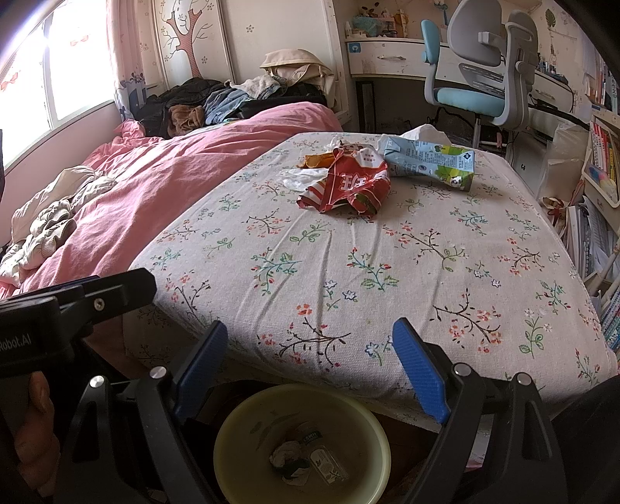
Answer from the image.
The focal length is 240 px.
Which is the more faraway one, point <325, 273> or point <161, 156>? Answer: point <161, 156>
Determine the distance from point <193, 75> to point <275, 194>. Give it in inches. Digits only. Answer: 59
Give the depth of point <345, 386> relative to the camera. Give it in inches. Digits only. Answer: 5
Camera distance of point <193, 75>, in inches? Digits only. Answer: 41
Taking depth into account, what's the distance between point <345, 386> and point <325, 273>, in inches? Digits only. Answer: 3
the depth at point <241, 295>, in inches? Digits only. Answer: 7
